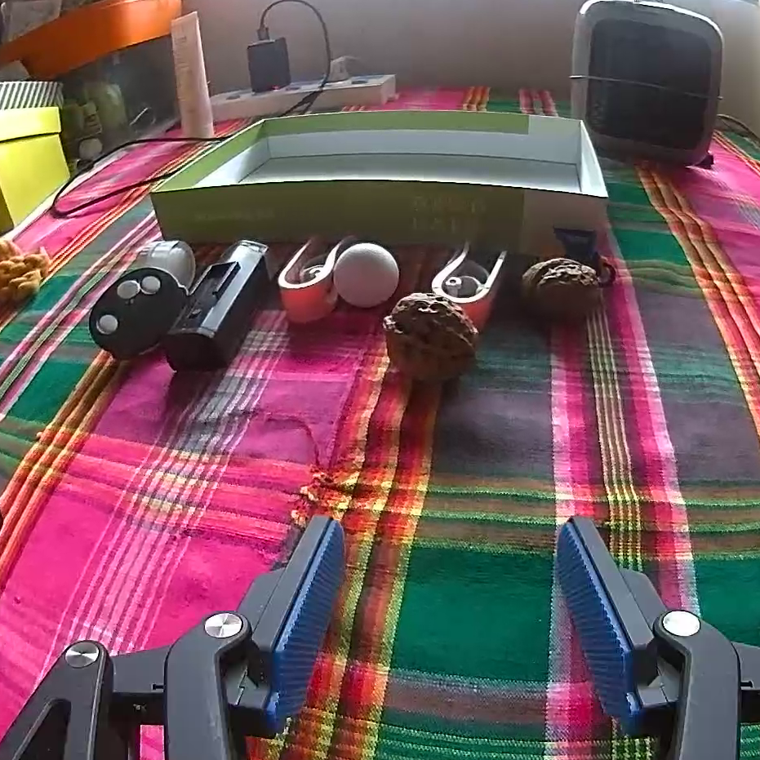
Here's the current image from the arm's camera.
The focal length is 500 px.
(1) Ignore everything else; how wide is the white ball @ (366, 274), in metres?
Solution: 0.026 m
